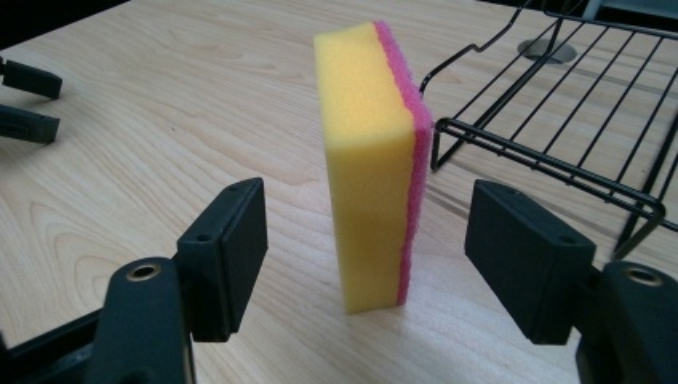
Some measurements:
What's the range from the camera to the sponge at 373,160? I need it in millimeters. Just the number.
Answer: 95
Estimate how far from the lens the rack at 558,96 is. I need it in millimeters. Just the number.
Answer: 274
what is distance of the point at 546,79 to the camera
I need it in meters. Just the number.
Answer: 0.291
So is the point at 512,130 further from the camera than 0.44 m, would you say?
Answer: No.
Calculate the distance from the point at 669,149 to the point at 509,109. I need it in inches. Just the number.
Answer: 4.0
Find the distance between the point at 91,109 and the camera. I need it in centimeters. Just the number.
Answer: 31.9
